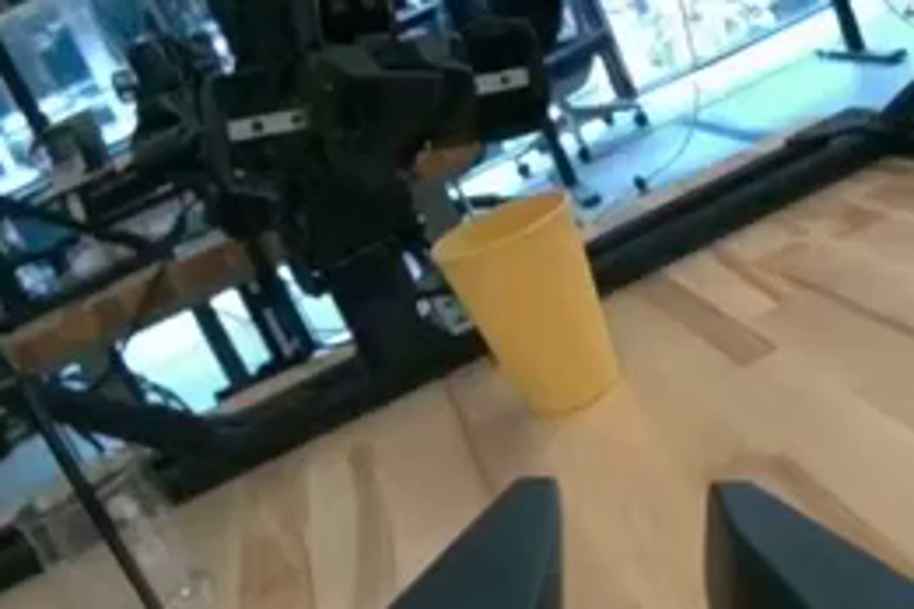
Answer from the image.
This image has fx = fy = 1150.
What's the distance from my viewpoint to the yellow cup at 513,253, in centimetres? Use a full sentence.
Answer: The camera is separated from the yellow cup at 513,253 by 60.8 centimetres.
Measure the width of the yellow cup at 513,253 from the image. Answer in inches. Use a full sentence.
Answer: To fit around the yellow cup at 513,253, the fingers should spread 2.5 inches.
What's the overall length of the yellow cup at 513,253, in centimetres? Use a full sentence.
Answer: Physically, the yellow cup at 513,253 is about 12.5 centimetres in length.
